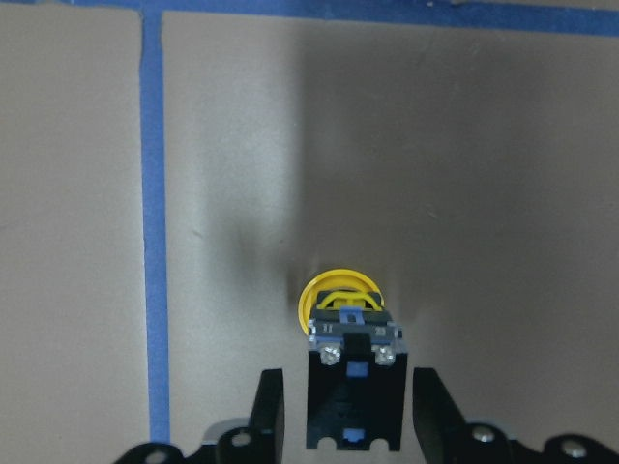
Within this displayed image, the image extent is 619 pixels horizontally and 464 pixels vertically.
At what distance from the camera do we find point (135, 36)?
0.601 feet

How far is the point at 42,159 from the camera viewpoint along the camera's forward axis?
193 mm

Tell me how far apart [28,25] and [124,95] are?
1.81 inches

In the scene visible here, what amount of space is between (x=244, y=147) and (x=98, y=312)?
0.338ft

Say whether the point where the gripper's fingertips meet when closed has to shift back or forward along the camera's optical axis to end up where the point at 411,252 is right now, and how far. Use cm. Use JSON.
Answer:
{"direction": "forward", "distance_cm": 4.4}

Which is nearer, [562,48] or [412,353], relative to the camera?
[562,48]

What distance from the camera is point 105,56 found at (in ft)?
0.61

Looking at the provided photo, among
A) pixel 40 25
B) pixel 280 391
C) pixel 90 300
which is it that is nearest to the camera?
pixel 280 391

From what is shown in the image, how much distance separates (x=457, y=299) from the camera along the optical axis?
209 millimetres

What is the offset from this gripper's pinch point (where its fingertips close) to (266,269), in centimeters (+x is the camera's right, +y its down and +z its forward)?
(-3.3, -4.1, 4.5)

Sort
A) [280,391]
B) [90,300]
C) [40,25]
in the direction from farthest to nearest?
1. [90,300]
2. [40,25]
3. [280,391]

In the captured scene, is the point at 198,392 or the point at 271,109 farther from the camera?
the point at 198,392

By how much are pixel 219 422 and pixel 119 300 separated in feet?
0.26

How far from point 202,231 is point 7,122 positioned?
0.09 m

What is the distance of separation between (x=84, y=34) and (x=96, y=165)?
53 mm

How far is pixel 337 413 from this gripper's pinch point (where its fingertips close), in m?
0.03

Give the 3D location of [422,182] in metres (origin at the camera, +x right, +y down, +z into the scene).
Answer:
(0.048, -0.023, 0.197)

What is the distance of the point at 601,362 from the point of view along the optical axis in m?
0.22

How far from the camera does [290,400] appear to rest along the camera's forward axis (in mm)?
220

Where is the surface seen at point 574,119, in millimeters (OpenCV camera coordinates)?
(112, -49, 192)

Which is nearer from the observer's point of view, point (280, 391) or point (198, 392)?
point (280, 391)

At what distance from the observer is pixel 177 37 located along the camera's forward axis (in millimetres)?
183

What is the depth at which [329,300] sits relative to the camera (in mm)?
166

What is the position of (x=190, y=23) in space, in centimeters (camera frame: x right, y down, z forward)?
(-5.0, -8.6, 18.2)

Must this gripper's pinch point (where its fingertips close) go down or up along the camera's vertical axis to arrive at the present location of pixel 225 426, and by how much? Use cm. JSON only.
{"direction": "down", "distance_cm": 3.8}

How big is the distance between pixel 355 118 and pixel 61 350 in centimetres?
17.4

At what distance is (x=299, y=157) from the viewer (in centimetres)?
19.5
